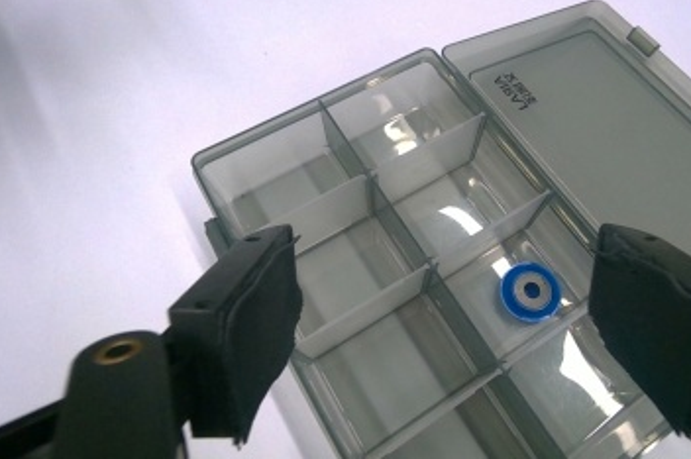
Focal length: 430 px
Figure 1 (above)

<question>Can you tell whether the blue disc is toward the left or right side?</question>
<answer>right</answer>
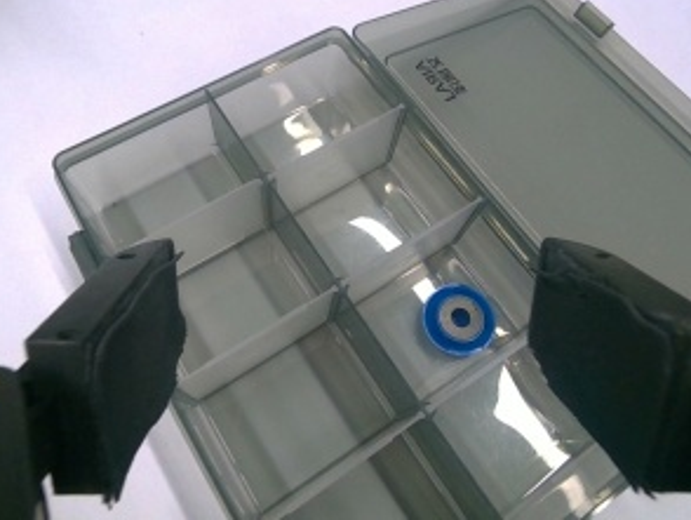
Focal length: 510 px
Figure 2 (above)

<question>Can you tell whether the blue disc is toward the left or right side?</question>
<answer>right</answer>
